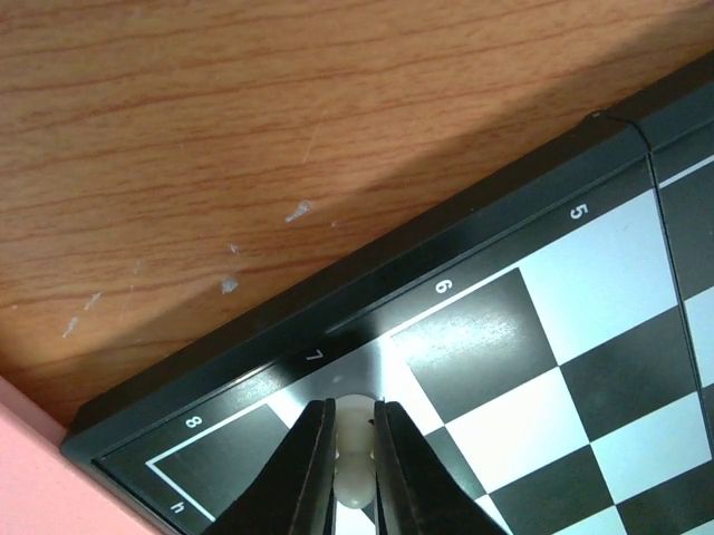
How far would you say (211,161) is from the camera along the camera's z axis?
0.297 feet

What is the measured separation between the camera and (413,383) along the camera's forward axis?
0.336 feet

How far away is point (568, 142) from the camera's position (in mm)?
93

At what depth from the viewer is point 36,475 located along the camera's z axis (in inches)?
4.10

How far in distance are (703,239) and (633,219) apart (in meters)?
0.020

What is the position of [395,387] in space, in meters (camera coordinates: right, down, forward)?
(0.010, 0.027, 0.102)

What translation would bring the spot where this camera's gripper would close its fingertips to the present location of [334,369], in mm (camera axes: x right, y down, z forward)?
(-5, -12, 2)

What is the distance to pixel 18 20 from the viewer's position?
76 millimetres

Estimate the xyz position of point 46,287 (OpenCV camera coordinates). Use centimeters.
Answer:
(-6.9, 0.4, 9.7)

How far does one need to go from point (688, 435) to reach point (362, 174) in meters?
0.120

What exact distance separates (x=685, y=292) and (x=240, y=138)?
0.108 meters

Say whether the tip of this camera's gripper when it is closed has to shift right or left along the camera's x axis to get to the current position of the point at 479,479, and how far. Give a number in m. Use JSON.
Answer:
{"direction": "right", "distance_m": 0.034}

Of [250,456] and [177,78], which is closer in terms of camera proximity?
[177,78]

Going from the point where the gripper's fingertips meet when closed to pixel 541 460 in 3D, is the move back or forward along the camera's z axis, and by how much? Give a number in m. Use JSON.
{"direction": "forward", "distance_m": 0.024}

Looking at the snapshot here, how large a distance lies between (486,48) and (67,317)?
0.110 m

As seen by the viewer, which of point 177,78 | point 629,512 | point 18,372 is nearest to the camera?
point 177,78

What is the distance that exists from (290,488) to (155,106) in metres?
0.073

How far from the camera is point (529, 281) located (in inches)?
3.74

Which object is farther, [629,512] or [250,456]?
[629,512]

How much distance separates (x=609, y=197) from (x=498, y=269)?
0.027 metres

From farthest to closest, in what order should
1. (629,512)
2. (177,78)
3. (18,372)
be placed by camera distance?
1. (629,512)
2. (18,372)
3. (177,78)

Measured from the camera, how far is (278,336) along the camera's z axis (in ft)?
0.305

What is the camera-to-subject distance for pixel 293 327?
9.3 centimetres

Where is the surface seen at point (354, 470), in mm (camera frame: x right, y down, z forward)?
(0, 40, 86)

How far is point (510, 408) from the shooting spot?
0.110 m

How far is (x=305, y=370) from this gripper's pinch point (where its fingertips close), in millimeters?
17

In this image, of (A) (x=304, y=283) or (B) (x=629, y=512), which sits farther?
(B) (x=629, y=512)
